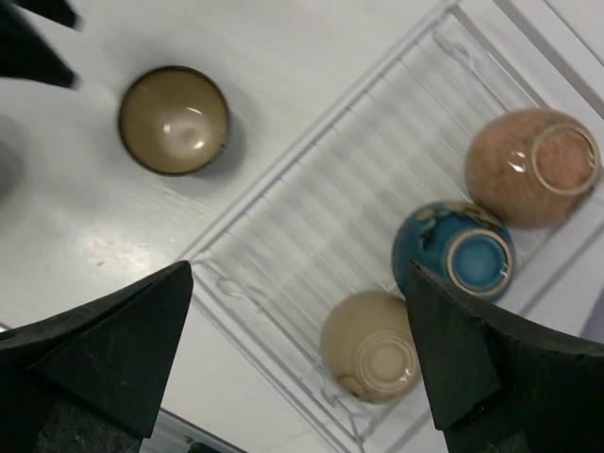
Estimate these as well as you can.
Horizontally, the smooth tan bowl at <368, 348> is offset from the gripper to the right.
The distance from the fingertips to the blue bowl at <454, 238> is 22.6 centimeters.
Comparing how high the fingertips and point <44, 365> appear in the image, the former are higher.
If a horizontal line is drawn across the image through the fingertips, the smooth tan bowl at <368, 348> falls below it.
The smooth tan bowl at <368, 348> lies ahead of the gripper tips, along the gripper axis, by 4.7 centimeters.
